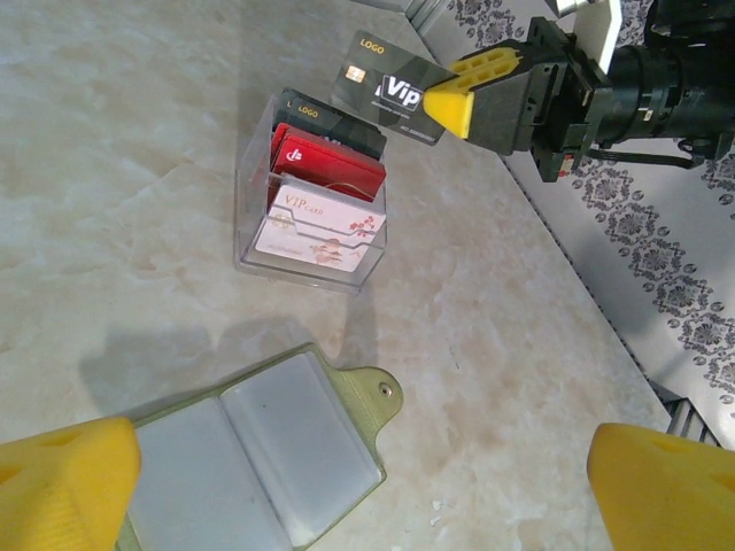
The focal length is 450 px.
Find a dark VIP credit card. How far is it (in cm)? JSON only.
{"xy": [381, 85], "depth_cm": 30.0}
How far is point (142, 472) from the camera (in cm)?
22.4
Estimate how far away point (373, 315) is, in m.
0.371
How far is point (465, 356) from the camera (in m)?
0.412
